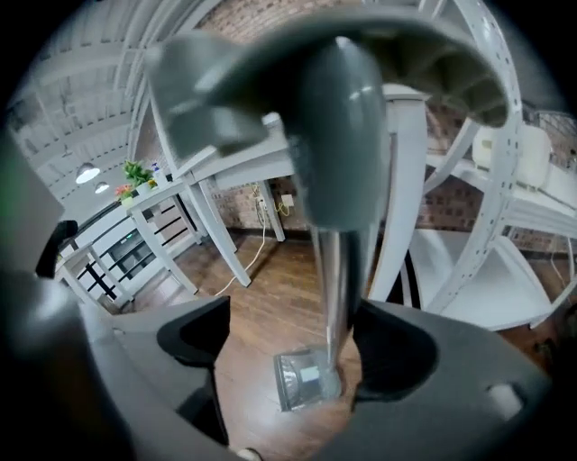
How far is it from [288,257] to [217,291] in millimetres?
571

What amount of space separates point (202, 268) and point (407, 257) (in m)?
1.544

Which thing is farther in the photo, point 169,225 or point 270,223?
point 169,225

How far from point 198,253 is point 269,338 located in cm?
129.0

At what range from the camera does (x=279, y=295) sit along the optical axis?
73.9 centimetres

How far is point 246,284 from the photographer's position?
83.2 cm

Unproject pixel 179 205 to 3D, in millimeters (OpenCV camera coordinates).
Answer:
(-1298, -305, 1318)

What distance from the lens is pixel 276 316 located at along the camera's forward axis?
24.87 inches

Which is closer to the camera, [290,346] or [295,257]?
[290,346]

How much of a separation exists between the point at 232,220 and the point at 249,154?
129.6 centimetres

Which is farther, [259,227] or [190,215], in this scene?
[190,215]

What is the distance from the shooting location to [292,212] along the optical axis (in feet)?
3.469

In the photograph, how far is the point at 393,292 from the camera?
580 millimetres

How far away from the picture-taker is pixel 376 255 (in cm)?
81.7

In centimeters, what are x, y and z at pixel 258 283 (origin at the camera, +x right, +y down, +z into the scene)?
(-21.5, 34.1, 85.3)

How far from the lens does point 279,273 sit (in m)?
0.888

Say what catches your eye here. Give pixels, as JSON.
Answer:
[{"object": "handle", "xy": [341, 162]}]

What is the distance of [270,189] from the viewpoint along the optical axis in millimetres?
985
